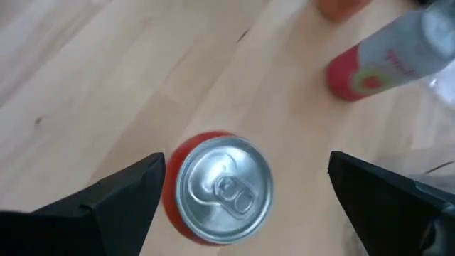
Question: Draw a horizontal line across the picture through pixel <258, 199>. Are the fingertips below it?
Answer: No.

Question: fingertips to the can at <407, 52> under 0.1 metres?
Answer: No.

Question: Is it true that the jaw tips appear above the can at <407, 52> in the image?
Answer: No.

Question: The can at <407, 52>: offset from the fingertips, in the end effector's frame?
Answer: Right by 0.160 metres, up by 0.046 metres and forward by 0.131 metres.

